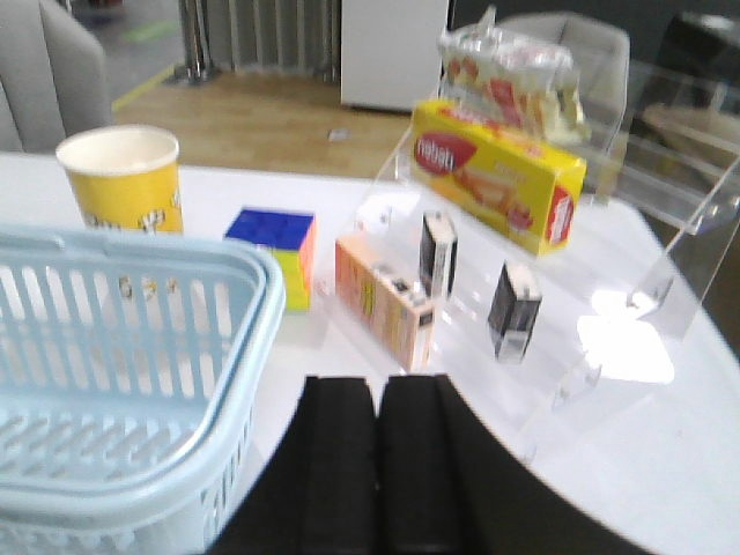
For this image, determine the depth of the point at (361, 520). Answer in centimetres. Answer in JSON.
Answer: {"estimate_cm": 7.7}
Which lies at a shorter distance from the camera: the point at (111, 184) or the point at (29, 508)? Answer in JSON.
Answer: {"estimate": "point at (29, 508)"}
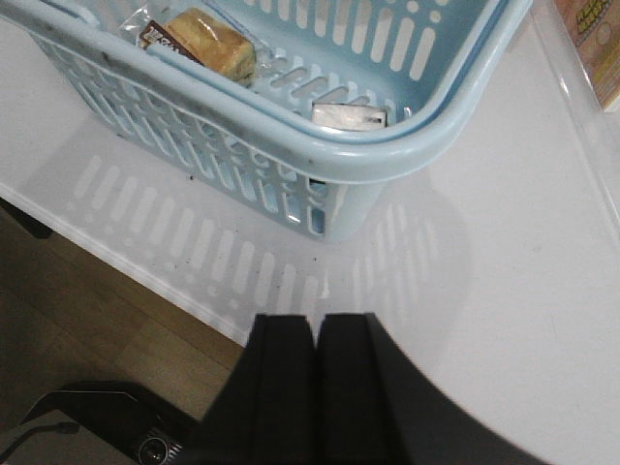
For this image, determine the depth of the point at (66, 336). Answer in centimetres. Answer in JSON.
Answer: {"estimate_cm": 114.1}
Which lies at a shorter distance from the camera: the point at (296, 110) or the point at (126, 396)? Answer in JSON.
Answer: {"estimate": "point at (296, 110)"}
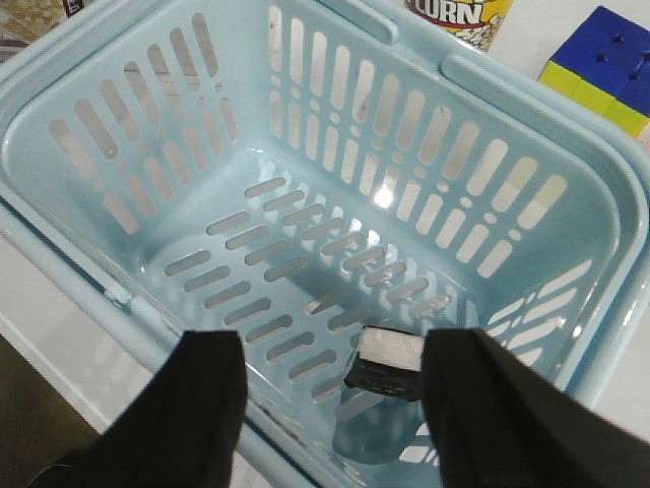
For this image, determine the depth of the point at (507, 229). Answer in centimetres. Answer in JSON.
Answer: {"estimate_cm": 33.3}
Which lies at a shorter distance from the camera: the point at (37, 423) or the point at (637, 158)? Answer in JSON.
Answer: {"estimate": "point at (637, 158)"}
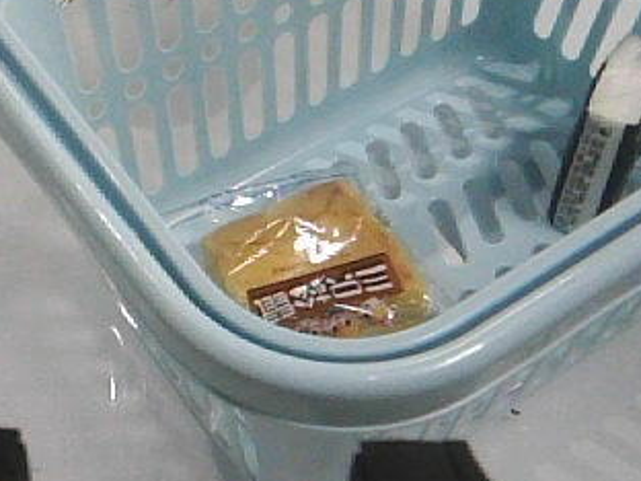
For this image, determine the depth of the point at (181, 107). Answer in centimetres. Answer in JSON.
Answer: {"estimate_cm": 44.2}
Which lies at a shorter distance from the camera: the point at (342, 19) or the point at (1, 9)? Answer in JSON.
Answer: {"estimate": "point at (1, 9)"}
